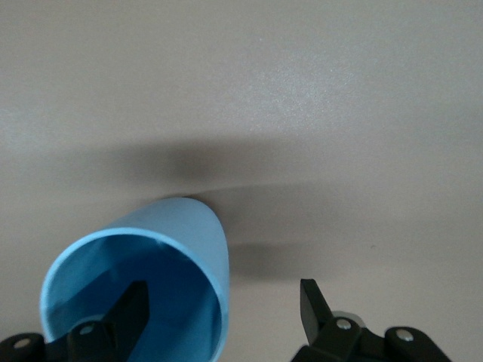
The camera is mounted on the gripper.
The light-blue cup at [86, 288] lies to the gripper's left.
